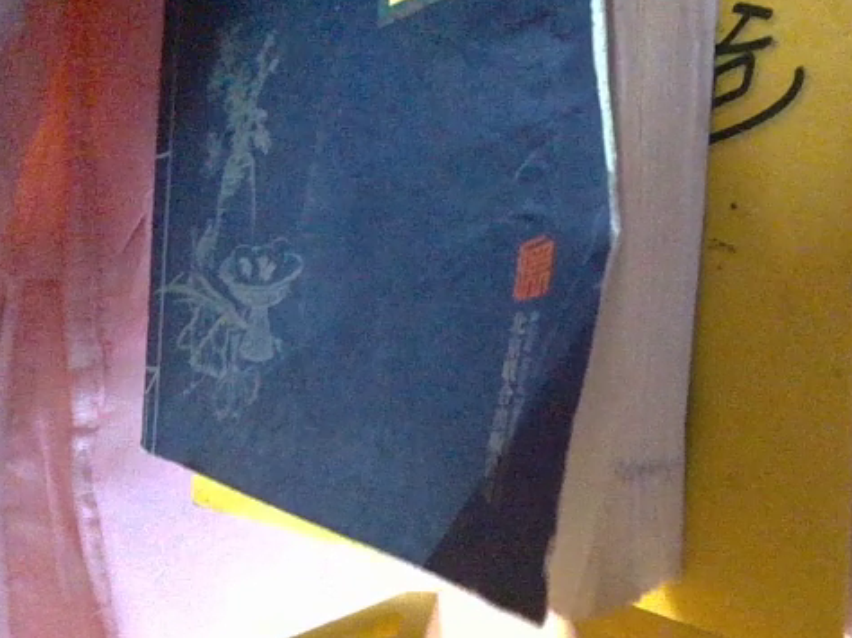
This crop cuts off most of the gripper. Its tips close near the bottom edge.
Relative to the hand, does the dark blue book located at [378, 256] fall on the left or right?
Should be left.
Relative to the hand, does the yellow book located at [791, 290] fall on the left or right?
Should be right.
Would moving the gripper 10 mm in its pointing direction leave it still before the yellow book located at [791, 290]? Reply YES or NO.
YES
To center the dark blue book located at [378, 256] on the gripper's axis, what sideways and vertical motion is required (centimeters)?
You'd move 1.7 cm left and 4.2 cm up.
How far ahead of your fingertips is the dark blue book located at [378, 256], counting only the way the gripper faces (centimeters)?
Around 2.9 cm forward.
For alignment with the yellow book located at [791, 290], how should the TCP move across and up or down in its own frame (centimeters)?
You'd move 3.9 cm right and 4.0 cm up.
